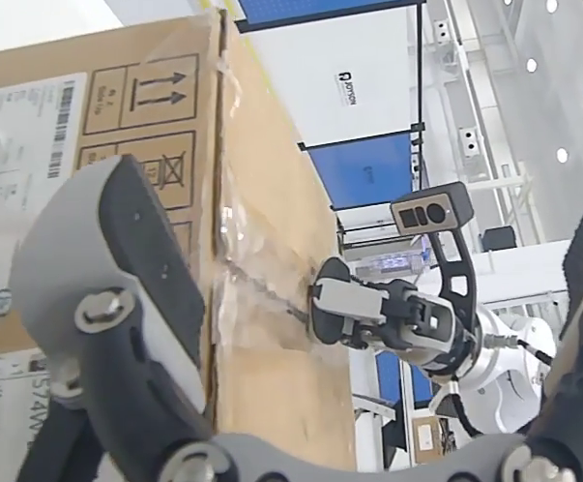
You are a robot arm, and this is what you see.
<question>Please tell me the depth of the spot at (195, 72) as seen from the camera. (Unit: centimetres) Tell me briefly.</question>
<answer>Somewhere near 19 centimetres.</answer>
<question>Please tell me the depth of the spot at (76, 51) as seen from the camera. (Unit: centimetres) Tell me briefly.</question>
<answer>Somewhere near 22 centimetres.</answer>
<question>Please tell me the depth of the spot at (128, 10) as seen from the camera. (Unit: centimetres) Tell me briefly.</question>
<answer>Somewhere near 163 centimetres.</answer>
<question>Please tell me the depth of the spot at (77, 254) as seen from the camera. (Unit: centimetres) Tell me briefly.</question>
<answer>Somewhere near 9 centimetres.</answer>
